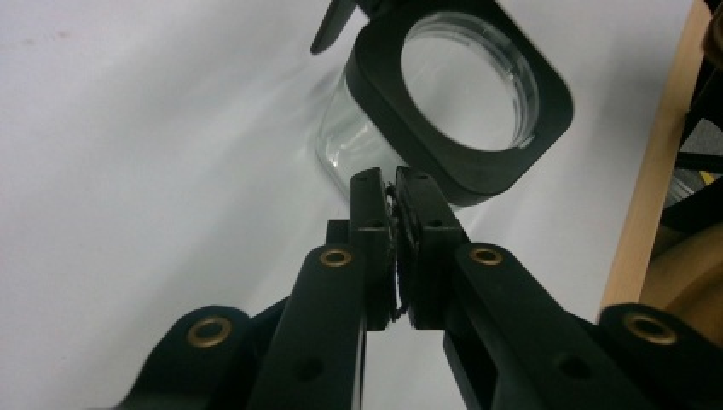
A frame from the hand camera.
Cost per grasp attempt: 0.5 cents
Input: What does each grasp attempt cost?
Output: 0.5 cents
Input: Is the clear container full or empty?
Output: The clear container looks empty.
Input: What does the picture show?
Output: A black robot gripper is in front of a clear container with a black rim and handle on a white surface.
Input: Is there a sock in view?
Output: No, there isn't.
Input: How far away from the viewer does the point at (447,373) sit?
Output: 18.3 centimeters.
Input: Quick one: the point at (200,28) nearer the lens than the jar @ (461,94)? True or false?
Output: True.
